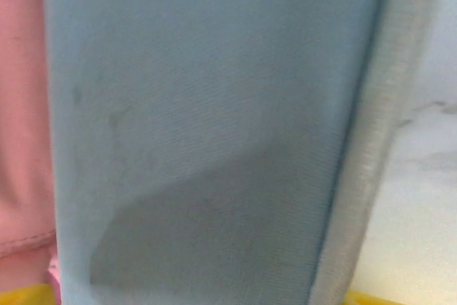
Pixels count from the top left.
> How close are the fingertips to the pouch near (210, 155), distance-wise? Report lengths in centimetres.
about 4.9 centimetres
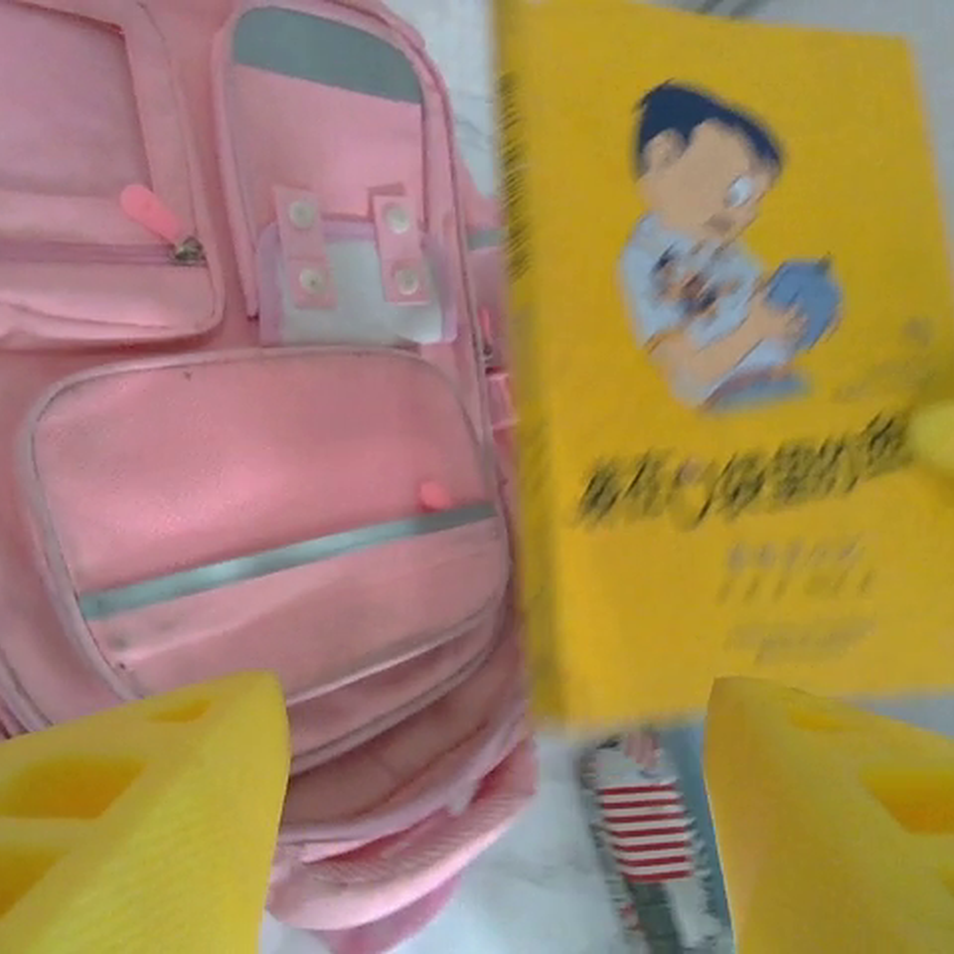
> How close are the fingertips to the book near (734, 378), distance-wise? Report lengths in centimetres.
about 14.9 centimetres
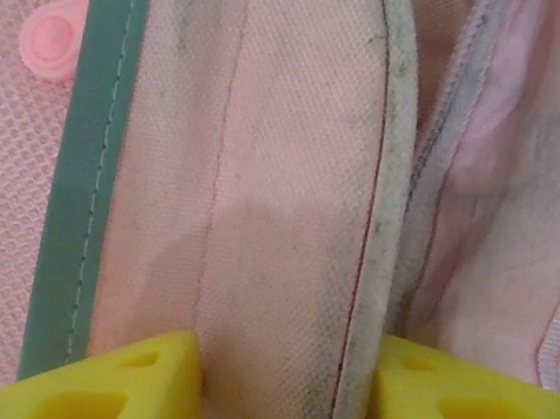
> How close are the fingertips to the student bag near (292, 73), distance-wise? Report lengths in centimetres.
about 5.0 centimetres
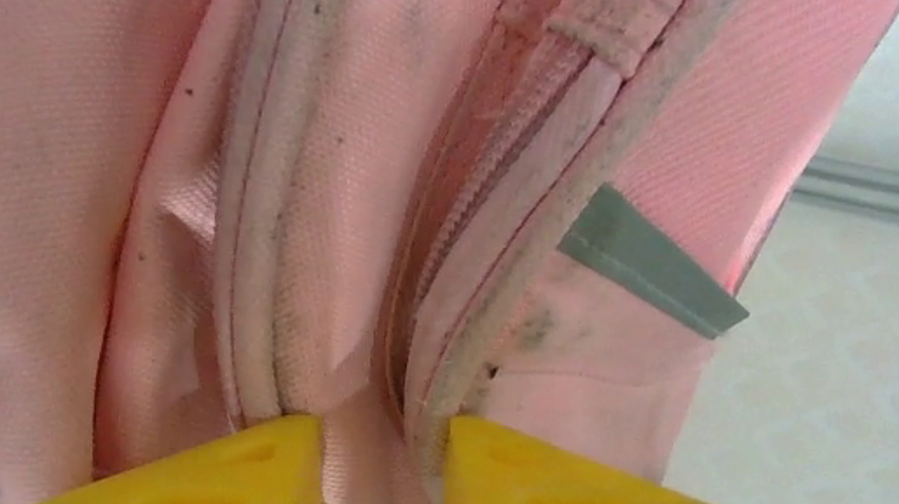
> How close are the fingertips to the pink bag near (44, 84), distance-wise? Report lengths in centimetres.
about 6.3 centimetres
